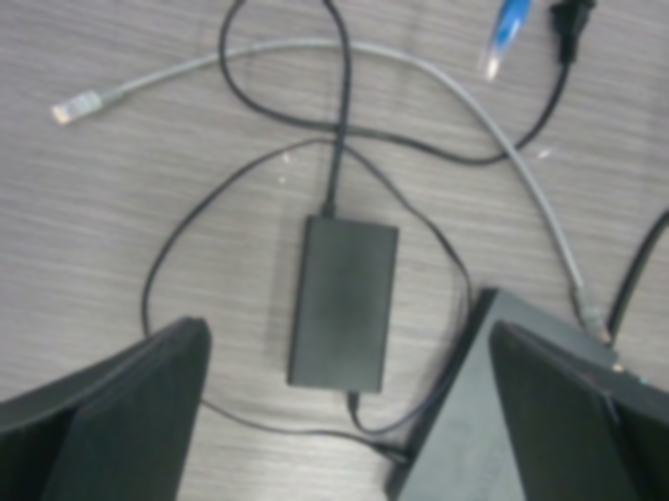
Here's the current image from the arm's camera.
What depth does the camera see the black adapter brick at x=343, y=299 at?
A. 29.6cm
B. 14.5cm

A

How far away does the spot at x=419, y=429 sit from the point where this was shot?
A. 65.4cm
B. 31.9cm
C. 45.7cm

B

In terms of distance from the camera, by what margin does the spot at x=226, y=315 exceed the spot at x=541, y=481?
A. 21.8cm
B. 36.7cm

A

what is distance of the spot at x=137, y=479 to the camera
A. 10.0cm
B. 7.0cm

A

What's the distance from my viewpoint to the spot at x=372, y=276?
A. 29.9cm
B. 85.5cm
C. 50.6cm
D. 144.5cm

A

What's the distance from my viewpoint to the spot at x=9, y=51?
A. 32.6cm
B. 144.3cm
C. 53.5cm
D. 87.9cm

A

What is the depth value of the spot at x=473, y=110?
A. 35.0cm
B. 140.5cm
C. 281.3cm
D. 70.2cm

A

